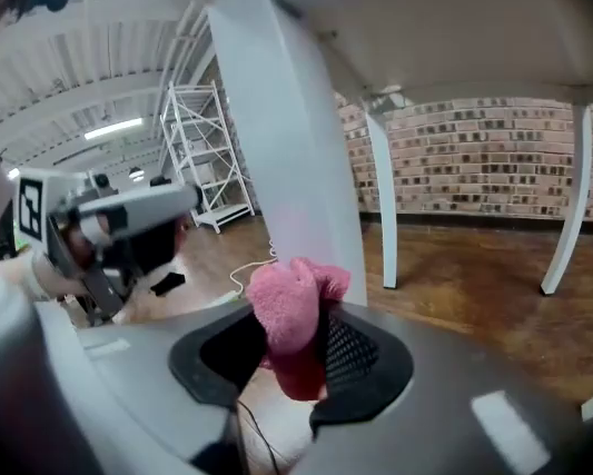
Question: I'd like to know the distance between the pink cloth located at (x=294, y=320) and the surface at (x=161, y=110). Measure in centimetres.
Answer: My estimate is 447.9cm.

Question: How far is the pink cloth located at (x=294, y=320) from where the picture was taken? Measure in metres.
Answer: I'd estimate 0.085m.

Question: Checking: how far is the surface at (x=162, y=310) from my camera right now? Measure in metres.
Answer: Its depth is about 0.885m.

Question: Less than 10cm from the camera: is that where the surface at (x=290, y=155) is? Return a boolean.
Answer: True

